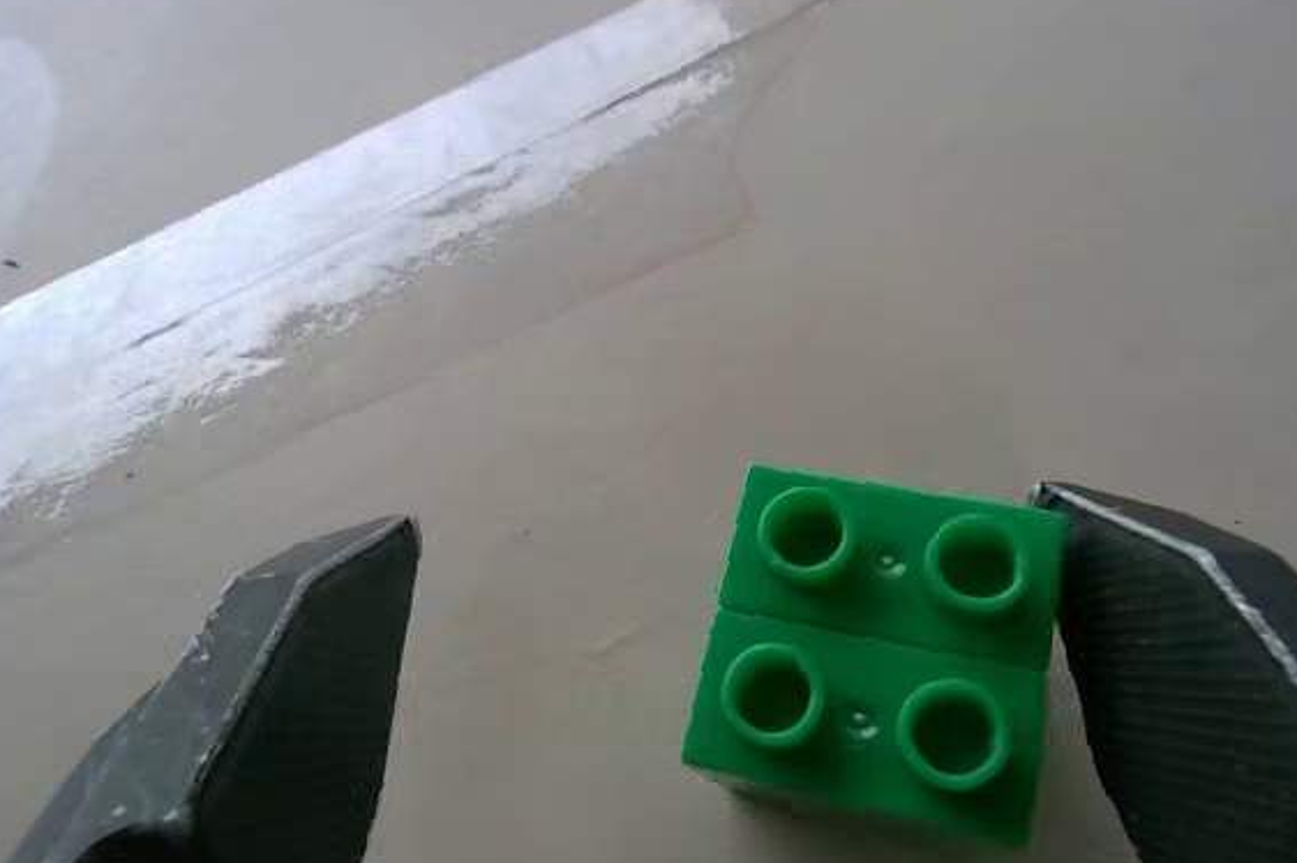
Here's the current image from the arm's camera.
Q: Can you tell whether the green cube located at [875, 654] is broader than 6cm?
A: No
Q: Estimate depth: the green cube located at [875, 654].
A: 88mm
